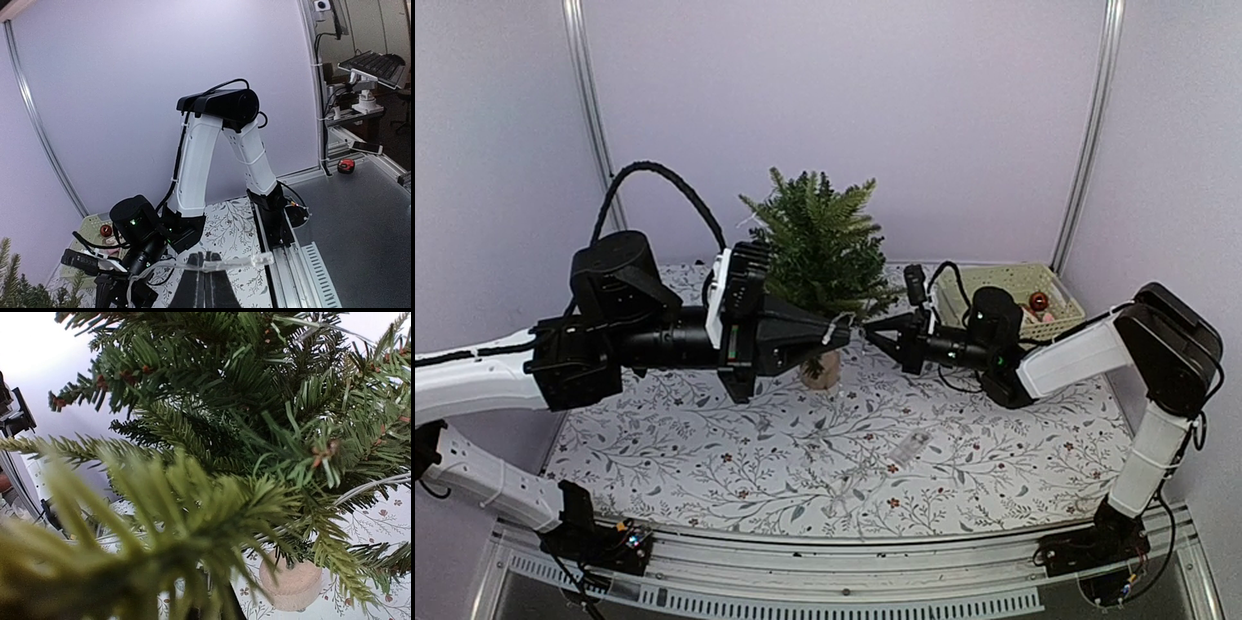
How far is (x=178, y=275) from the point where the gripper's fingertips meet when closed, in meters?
0.502

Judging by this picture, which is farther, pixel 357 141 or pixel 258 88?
pixel 357 141

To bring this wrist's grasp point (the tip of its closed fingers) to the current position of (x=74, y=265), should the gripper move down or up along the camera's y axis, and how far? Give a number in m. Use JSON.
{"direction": "down", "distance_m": 0.104}

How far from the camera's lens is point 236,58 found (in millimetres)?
620

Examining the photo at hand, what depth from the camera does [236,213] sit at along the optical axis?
68.1 centimetres

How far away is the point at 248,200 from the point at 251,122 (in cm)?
38.7

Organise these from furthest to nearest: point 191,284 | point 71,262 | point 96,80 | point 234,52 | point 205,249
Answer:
point 96,80 > point 234,52 > point 205,249 > point 71,262 > point 191,284

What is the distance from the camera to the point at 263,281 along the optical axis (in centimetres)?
42.9

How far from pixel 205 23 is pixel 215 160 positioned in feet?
1.496

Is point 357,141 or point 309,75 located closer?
point 309,75

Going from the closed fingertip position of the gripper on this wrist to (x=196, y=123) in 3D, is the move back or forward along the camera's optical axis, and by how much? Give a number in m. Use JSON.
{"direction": "forward", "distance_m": 0.258}

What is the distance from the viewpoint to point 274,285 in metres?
0.413

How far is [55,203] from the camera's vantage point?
2.391ft

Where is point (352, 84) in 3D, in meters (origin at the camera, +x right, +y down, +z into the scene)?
(0.526, -0.236, 0.625)

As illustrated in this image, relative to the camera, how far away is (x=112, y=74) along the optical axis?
2.124 feet

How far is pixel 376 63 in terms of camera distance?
0.460m

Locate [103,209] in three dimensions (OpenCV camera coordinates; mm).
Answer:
(-448, 263, 883)

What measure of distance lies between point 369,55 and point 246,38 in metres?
0.413

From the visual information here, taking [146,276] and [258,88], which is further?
[258,88]

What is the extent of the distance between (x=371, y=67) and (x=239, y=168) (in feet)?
1.802

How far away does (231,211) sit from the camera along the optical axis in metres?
0.692

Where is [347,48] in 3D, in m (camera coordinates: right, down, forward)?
(1.664, -1.193, 1.973)

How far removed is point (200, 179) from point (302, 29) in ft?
1.854

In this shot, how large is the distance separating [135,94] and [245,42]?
1.264 feet

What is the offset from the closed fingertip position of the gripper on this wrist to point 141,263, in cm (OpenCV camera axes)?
(-10.0, 12.7, 21.5)

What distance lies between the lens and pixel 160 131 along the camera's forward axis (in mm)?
727

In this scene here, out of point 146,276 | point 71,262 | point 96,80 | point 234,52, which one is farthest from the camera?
point 96,80
